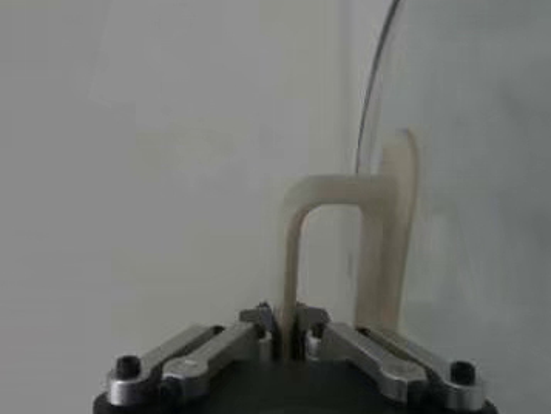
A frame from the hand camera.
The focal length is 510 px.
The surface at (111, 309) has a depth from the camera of 52 centimeters.
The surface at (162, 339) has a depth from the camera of 54 centimeters.
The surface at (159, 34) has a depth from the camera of 45 centimeters.
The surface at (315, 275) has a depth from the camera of 55 centimeters.
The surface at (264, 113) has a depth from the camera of 49 centimeters.
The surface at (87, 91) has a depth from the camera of 46 centimeters.
